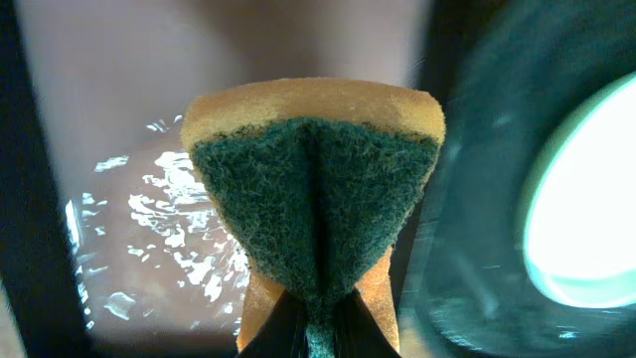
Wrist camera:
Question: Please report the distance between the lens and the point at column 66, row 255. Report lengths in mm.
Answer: approximately 168 millimetres

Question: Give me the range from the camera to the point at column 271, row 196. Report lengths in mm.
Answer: approximately 66 millimetres

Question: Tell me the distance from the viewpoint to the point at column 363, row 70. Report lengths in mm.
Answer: approximately 162 millimetres

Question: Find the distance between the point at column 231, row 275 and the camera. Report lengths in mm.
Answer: approximately 194 millimetres

